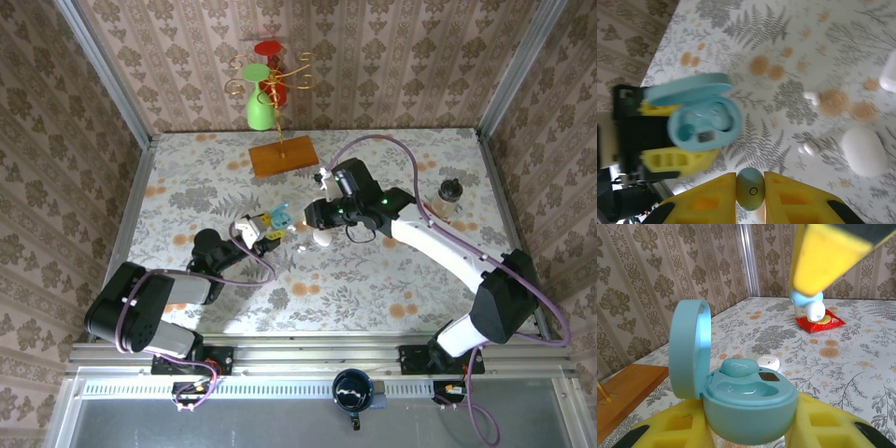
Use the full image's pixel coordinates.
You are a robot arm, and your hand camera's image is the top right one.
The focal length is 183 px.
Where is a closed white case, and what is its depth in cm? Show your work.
Location: (865, 151)
Opposite edges: (846, 160), (881, 144)
Size in pixels = √((881 - 846)² + (160 - 144)²) = 38 px
Actual size ≈ 4.2 cm
Depth = focal length · actual size / size in pixels = 183 · 4.2 / 38 = 20.2 cm
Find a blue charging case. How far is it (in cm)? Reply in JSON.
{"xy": [704, 122], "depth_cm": 14.3}
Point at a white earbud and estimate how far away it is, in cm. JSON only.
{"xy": [811, 148], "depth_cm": 25.4}
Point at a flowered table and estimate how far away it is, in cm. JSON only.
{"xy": [793, 42], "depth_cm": 31.4}
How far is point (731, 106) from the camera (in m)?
0.140
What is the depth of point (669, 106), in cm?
15.7
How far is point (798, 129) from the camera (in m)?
0.282
